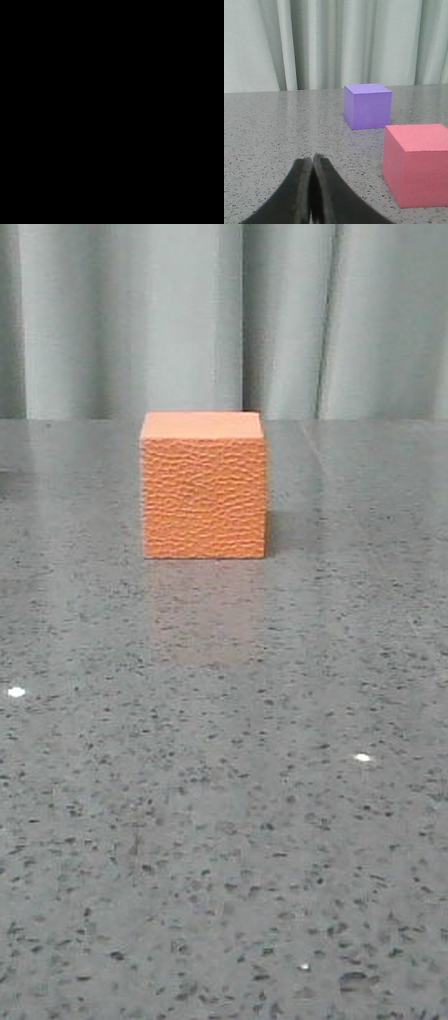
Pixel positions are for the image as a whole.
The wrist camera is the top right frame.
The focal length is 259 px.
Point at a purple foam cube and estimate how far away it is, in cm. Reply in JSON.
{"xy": [367, 105], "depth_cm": 40.0}
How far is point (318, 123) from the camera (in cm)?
44.1
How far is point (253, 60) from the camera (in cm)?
62.9
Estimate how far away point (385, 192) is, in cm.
26.2
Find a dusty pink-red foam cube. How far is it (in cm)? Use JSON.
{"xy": [425, 165], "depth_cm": 22.5}
